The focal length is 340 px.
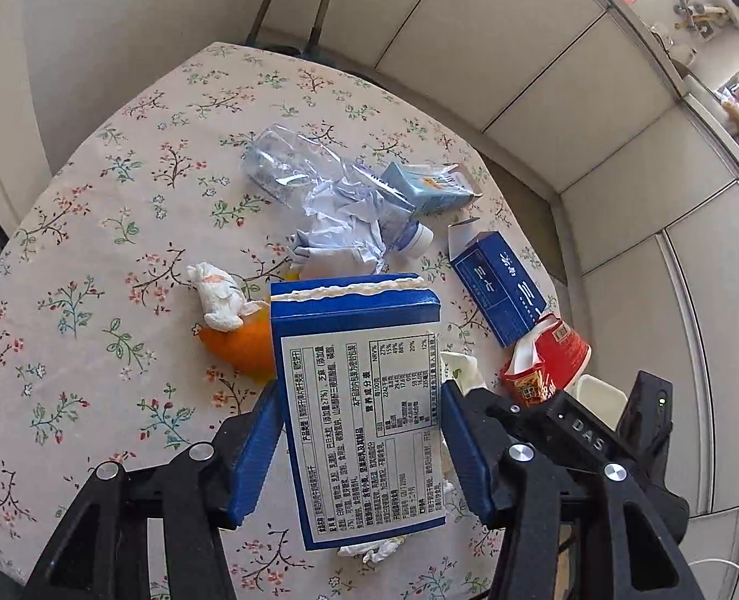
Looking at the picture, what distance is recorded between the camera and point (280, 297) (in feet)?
0.358

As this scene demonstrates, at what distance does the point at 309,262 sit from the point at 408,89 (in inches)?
36.46

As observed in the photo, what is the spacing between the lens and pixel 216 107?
289 mm

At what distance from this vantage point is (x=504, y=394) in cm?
31.4

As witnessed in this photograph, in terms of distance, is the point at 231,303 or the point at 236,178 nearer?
the point at 231,303

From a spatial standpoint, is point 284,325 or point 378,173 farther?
point 378,173

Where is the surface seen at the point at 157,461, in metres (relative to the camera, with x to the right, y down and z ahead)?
(-0.133, 0.101, 0.163)

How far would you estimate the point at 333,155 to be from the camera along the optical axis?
281 mm

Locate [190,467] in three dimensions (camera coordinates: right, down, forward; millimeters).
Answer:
(-43, 40, 65)

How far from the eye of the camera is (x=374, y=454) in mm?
106

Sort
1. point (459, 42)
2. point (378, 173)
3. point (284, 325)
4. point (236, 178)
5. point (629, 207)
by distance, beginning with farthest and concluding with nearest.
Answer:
point (629, 207)
point (459, 42)
point (378, 173)
point (236, 178)
point (284, 325)

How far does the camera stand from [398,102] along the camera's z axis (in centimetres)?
42.1

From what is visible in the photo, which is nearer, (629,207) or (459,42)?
(459,42)

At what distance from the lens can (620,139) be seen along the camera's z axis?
2.629ft

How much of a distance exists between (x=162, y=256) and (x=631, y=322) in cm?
96.9

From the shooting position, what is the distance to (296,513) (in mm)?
189

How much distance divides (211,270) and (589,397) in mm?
536

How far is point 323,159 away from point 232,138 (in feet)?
0.328

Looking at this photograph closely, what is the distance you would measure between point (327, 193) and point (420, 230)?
9.6cm

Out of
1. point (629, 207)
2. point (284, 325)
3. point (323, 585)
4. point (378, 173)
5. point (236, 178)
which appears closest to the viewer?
point (284, 325)

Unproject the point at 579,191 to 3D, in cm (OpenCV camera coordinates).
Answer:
(75.4, -39.4, 99.4)

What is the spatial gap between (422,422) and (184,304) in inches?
7.21

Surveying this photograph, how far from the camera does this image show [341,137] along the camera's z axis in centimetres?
34.1
